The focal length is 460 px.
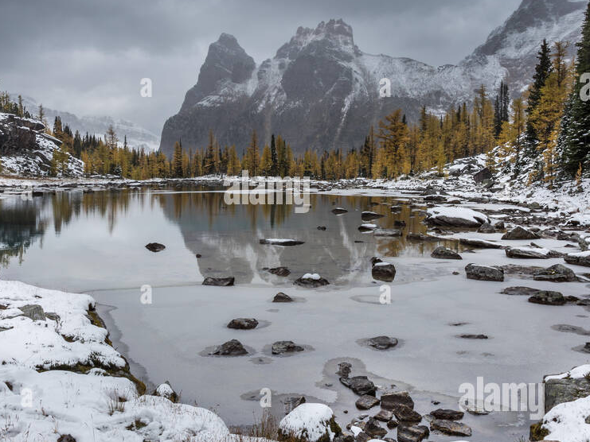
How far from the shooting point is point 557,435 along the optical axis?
759 centimetres

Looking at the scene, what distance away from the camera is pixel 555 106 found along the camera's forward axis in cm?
6525

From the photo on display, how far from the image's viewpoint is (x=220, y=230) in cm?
3984

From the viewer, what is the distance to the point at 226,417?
356 inches

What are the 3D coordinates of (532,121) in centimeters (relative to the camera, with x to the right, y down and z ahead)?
(3472, -1465, 7121)

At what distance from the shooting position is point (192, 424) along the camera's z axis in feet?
25.4

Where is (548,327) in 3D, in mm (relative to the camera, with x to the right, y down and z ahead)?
(7791, 3306, 14831)

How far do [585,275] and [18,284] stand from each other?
78.5 feet

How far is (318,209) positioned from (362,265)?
35754mm

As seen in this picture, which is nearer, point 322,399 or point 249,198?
point 322,399

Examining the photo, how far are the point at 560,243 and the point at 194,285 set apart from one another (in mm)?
23700

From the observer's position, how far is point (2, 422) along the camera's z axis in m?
7.15

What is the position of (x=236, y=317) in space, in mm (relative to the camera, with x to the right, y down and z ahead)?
(-2004, 3273, 15487)

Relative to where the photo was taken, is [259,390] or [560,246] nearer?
[259,390]

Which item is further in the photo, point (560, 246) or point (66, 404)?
point (560, 246)

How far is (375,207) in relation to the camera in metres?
59.1

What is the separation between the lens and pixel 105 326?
14477mm

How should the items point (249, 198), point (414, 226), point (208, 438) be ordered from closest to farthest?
point (208, 438) < point (414, 226) < point (249, 198)

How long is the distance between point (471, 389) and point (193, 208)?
53086 mm

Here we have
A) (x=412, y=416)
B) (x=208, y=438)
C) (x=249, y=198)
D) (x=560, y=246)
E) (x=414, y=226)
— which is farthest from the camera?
(x=249, y=198)

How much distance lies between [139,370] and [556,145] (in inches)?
2488

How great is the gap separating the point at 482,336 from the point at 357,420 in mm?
6579

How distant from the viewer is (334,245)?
105ft
